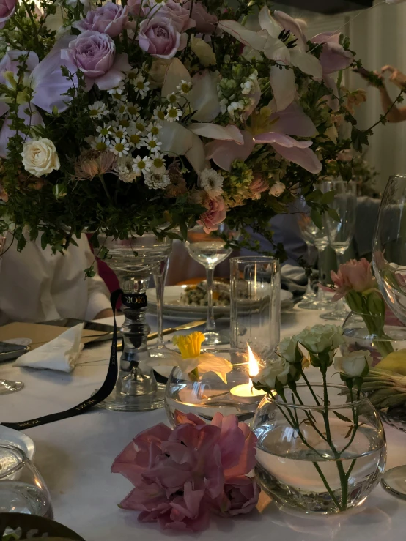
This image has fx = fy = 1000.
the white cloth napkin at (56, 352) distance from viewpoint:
55.1 inches
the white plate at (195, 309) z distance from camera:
65.6 inches
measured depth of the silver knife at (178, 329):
63.1 inches
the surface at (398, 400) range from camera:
42.9 inches
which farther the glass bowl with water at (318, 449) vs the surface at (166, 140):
The surface at (166, 140)
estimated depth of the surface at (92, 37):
42.7 inches
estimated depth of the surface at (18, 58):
43.2 inches
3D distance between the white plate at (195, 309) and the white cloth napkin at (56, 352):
13.2 inches
